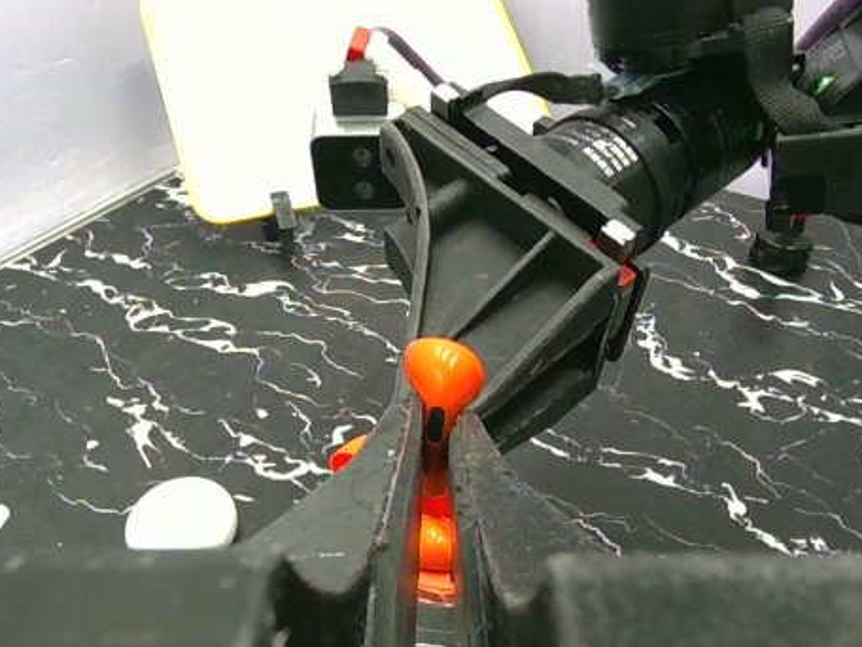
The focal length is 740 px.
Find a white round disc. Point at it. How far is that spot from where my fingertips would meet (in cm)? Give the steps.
Where the fingertips would meet: at (434, 430), depth ≈ 14.9 cm
White round disc: at (186, 511), depth ≈ 34.2 cm
Ahead = object depth - fingertip depth = 34.2 - 14.9 = 19.3 cm
Right of the fingertips ≈ -11.7 cm
Down from the fingertips ≈ 6.2 cm
Distance = sqrt(ahead^2 + right^2 + down^2) = sqrt(19.3^2 + (-11.7)^2 + 6.2^2) = 23.4 cm
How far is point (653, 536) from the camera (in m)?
0.355
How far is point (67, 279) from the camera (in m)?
0.514
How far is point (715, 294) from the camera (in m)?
0.510
